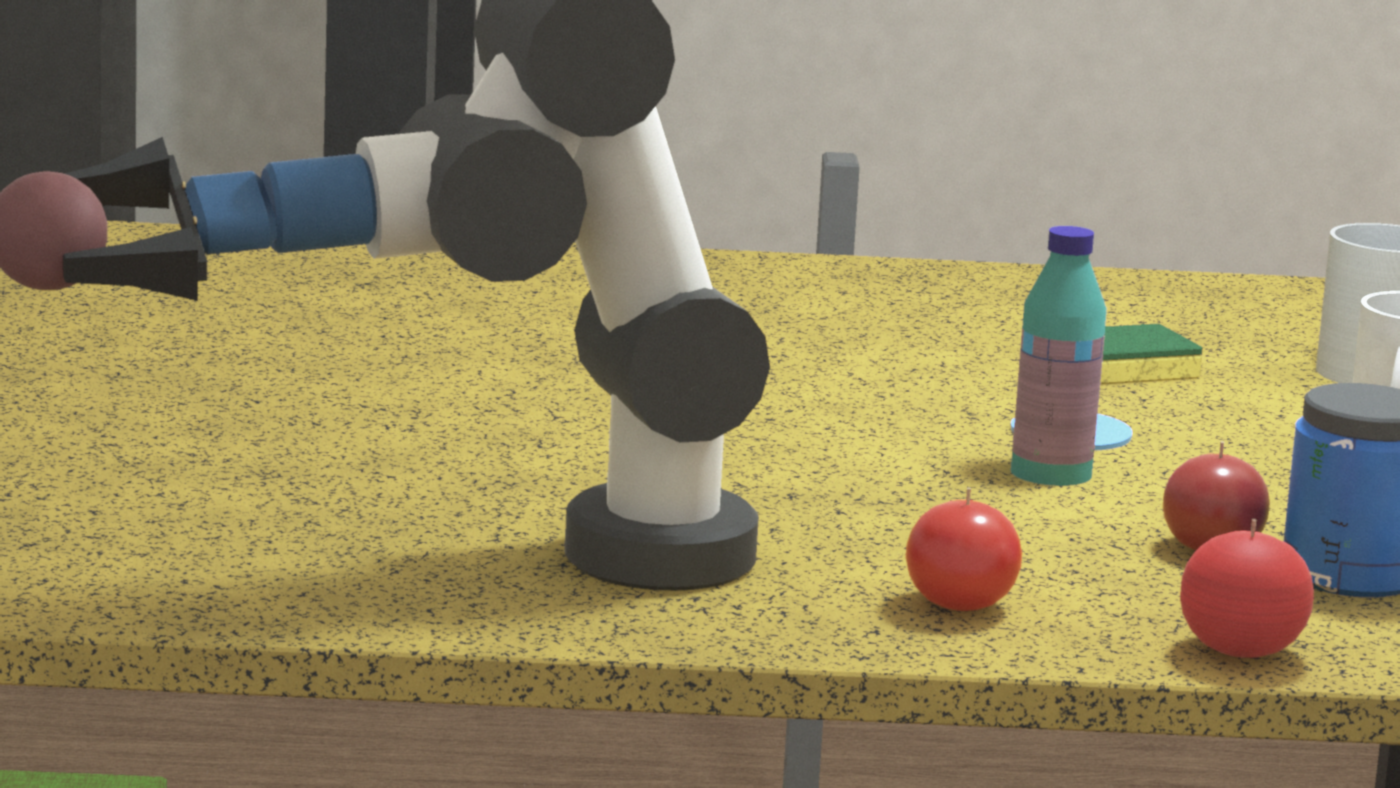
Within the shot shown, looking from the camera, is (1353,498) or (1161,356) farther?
(1161,356)

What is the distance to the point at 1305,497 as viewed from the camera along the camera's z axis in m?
2.122

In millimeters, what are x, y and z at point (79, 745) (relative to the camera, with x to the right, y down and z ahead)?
(-739, 419, 4090)

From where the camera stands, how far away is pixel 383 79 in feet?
14.268

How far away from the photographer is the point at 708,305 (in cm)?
203.0

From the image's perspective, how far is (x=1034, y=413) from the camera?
2.301 m

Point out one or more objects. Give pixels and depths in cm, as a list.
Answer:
- bottle (1060, 366): 228.6 cm

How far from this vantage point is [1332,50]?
5353mm

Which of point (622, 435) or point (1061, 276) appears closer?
point (622, 435)

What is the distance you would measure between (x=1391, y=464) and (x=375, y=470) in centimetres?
65.9

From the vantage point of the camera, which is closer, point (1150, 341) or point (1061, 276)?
point (1061, 276)

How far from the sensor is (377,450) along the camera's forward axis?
2307 mm

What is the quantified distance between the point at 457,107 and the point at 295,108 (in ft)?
10.160

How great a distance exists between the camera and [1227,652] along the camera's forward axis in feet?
6.548

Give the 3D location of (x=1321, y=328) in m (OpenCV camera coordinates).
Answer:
(0.472, -0.050, 2.610)

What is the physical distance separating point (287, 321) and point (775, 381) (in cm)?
38.2

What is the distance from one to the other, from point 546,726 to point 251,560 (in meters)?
2.163

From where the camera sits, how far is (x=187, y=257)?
74.70 inches
